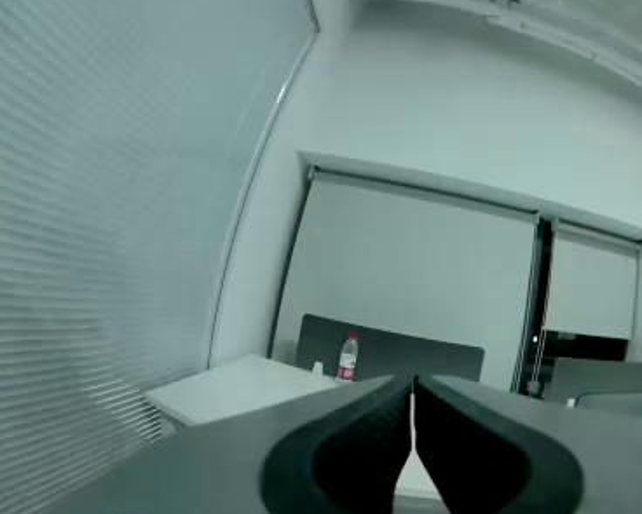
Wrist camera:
(1) does the spot at pixel <445, 13> exceed 100 cm in distance from the camera
Solution: Yes
(2) How far is the spot at pixel <360, 251> from me, looking through this camera?
Solution: Roughly 132 cm.
(3) Does the spot at pixel <292, 42> lie farther from the camera than the spot at pixel <466, 40>?
Solution: No
(4) How far is the spot at pixel <381, 258> from me, looking through this camera?
Solution: The depth is 128 cm.
(5) What depth does the camera see the spot at pixel <447, 243> at?
Solution: Depth: 119 cm.
(6) Please determine how far apart the spot at pixel <292, 42> and the spot at pixel <445, 13> are.
Solution: Somewhere around 126 cm.
(7) How far from the spot at pixel <257, 248> is the spot at pixel <447, 243>?
Solution: Around 90 cm.
